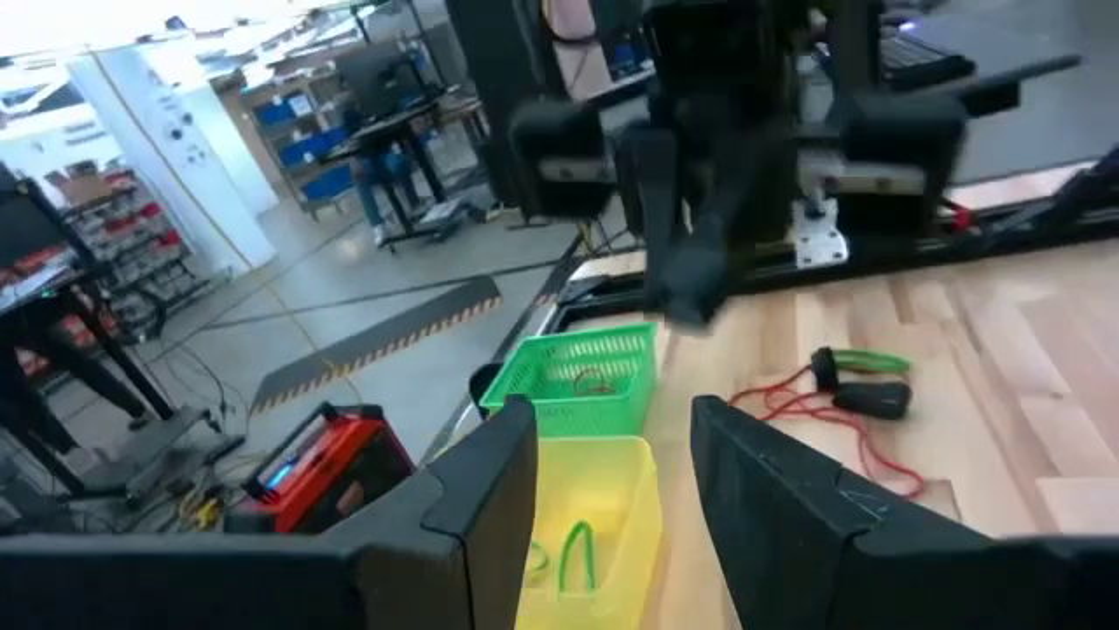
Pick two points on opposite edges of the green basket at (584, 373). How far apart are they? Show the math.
Real size ≈ 15.5 cm
Edge pixels: (491, 383), (654, 379)
Size in pixels = √((654 − 491)² + (383 − 379)²) = 163 px
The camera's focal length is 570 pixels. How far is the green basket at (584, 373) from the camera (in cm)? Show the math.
Distance from the camera = focal length × real size ÷ size in pixels = 570 × 15.5 ÷ 163 = 54.2 cm
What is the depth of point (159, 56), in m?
4.887
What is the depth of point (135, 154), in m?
4.858
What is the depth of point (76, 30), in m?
4.489
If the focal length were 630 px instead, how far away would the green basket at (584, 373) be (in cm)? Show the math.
Distance from the camera = focal length × real size ÷ size in pixels = 630 × 15.5 ÷ 163 = 59.9 cm
